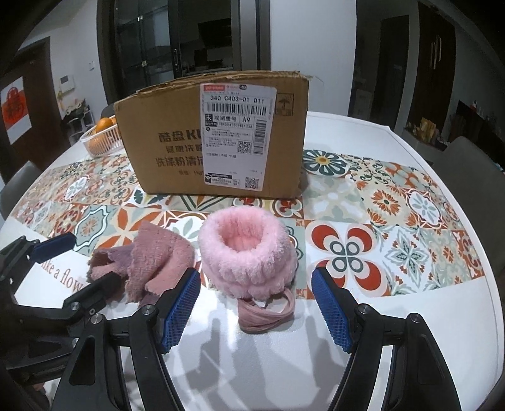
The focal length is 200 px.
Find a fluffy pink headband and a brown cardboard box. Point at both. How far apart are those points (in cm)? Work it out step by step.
Fluffy pink headband: at (253, 271), depth ≈ 12.0 cm
Brown cardboard box: at (158, 112), depth ≈ 17.2 cm
Gap across the image ≈ 18.3 cm
Depth gap = 17.2 - 12.0 = 5.2 cm
Total distance = √(gap across the image² + depth gap²) = √(18.3² + 5.2²) = 19.0 cm
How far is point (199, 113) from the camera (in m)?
0.174
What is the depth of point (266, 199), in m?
0.254
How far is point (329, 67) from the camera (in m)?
0.970
